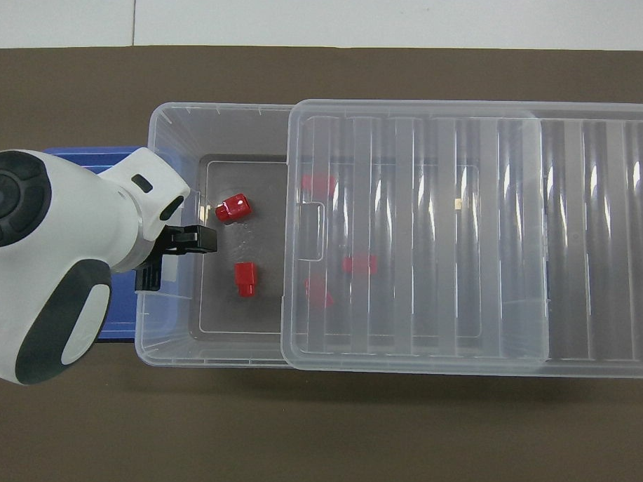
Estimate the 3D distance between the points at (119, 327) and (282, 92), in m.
0.508
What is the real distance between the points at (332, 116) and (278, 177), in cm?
20.7
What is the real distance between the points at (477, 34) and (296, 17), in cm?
34.4
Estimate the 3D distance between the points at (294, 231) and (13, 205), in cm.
39.1
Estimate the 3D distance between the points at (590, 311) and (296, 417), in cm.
49.1
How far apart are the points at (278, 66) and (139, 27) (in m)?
0.276
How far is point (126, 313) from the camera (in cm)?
83.8
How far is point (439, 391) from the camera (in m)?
0.834
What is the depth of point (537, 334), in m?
0.663
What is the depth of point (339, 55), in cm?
89.2
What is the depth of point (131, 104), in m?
0.886
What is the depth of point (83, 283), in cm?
37.1
